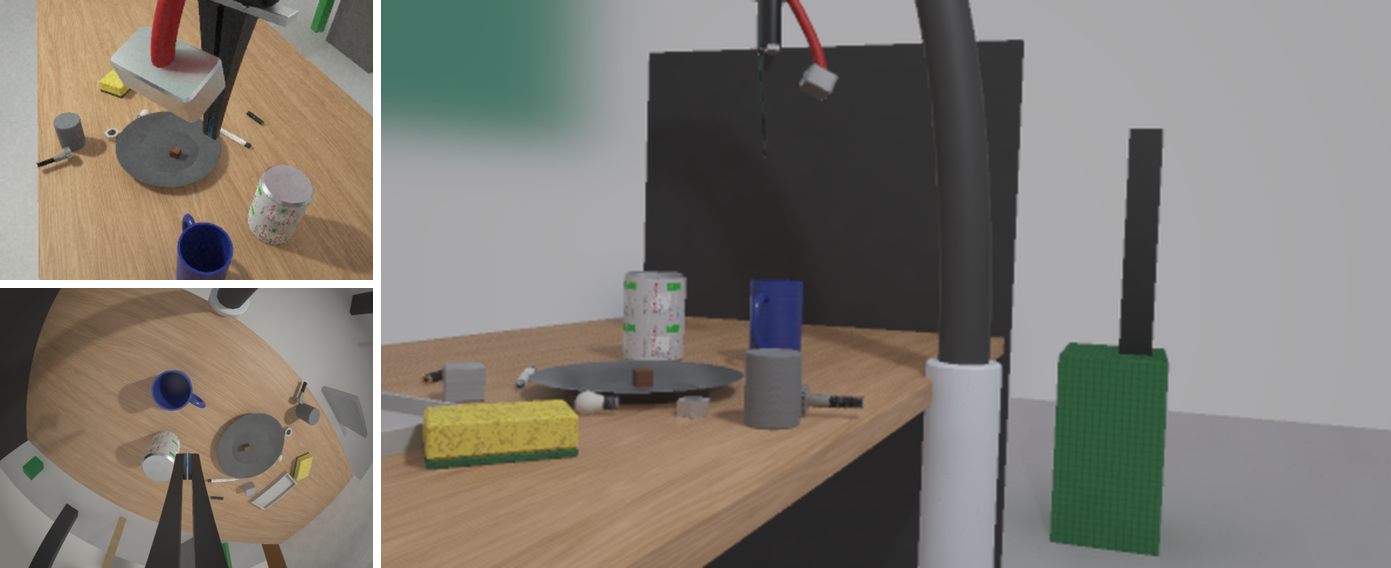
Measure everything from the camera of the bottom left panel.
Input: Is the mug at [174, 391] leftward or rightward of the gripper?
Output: left
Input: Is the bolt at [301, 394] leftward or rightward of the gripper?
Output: right
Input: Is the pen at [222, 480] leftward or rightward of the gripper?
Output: right
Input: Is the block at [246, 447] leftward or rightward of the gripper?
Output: right
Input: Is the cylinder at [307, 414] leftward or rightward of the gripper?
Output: right
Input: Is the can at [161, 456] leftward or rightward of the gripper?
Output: left
